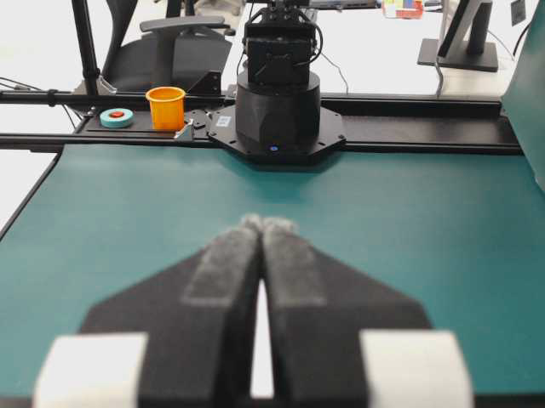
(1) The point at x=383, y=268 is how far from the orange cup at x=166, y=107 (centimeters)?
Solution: 45.3 centimetres
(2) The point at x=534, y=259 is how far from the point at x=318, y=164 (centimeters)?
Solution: 32.3 centimetres
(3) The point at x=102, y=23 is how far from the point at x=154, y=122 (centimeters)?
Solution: 118.7 centimetres
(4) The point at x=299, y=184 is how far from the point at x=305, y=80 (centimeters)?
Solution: 14.6 centimetres
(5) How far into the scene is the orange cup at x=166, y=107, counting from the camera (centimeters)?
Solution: 87.2 centimetres
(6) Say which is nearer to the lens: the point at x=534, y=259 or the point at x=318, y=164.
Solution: the point at x=534, y=259
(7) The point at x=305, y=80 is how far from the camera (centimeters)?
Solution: 76.9 centimetres
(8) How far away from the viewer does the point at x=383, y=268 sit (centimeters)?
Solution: 60.5 centimetres
